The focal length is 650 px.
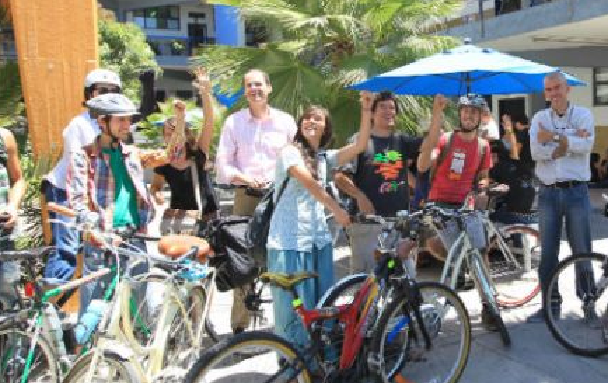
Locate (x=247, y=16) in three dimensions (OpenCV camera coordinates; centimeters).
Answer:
(-72, -225, 846)

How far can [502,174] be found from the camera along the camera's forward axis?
248 inches

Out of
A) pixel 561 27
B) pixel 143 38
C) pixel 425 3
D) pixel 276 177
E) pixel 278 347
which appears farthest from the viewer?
pixel 143 38

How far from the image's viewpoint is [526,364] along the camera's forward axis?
415 cm

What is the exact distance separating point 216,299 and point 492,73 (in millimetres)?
3436

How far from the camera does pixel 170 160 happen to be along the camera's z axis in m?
4.82

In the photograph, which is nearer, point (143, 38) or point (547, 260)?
point (547, 260)

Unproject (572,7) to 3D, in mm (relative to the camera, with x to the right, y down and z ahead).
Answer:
(4567, -3129, 10695)

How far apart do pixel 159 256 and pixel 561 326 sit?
2.81m

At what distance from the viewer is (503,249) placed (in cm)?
583

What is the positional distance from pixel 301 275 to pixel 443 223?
1.40 meters

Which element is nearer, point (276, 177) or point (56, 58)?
point (276, 177)

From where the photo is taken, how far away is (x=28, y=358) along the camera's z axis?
3.09m

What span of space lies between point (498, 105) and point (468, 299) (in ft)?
42.7

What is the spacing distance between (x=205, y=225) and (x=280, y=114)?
3.14 ft

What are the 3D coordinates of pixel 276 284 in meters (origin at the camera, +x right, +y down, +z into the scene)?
(-0.13, 0.45, 3.21)

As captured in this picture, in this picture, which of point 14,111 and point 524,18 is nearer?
point 14,111

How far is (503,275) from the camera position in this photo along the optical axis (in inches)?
246

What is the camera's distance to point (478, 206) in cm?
538

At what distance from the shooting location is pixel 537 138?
4.67m

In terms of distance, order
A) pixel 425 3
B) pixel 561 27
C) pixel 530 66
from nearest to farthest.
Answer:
pixel 530 66, pixel 425 3, pixel 561 27

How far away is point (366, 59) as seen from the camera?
773 centimetres

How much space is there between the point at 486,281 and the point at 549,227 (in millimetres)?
701
